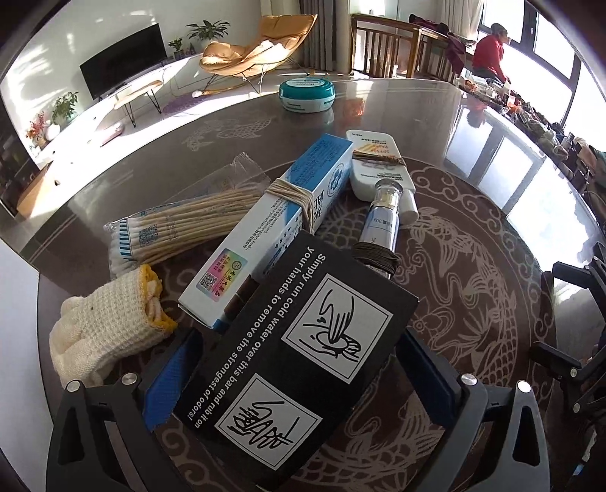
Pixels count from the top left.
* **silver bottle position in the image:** (379, 227)
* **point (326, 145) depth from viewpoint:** 147 millimetres.
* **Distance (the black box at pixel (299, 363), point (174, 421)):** 97 millimetres.
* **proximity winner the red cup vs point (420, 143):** Can't see any red cup.
